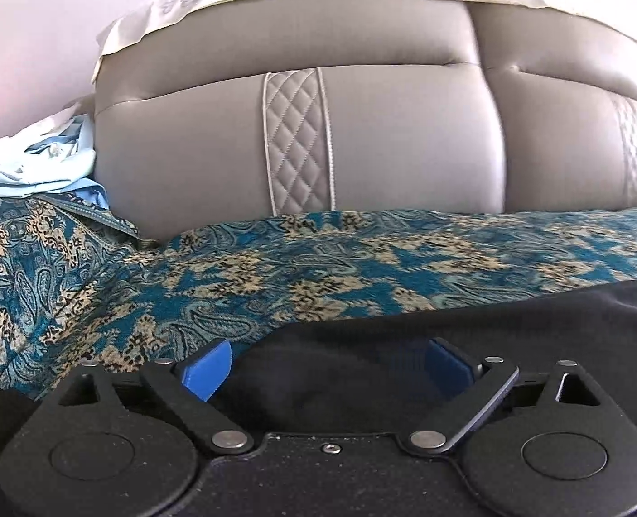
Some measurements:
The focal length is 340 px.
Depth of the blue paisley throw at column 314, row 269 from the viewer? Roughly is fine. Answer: The blue paisley throw at column 314, row 269 sits 33 centimeters from the camera.
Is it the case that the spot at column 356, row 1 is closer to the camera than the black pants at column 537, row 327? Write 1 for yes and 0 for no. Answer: 0
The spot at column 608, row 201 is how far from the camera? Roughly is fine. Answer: The spot at column 608, row 201 appears at a camera distance of 46 centimeters.
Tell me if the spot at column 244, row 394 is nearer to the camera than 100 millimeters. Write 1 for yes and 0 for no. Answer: 0
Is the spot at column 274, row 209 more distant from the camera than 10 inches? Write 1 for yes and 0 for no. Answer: 1
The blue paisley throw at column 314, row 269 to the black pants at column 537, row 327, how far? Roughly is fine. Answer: distance from the blue paisley throw at column 314, row 269 to the black pants at column 537, row 327 is roughly 21 centimeters
